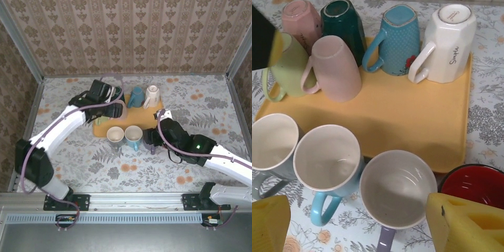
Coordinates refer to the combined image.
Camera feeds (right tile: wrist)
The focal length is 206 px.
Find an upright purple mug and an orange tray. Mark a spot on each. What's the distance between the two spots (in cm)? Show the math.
Upright purple mug: pixel (398, 189), depth: about 30.3 cm
Orange tray: pixel (411, 112), depth: about 36.2 cm
Gap in the image plane: about 12.3 cm
Depth gap = 36.2 - 30.3 = 5.9 cm
Distance = sqrt(gap in the image plane^2 + depth gap^2) = sqrt(12.3^2 + 5.9^2) = 13.6 cm
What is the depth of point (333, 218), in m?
0.307
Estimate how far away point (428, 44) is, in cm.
32.5
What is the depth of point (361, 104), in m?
0.389
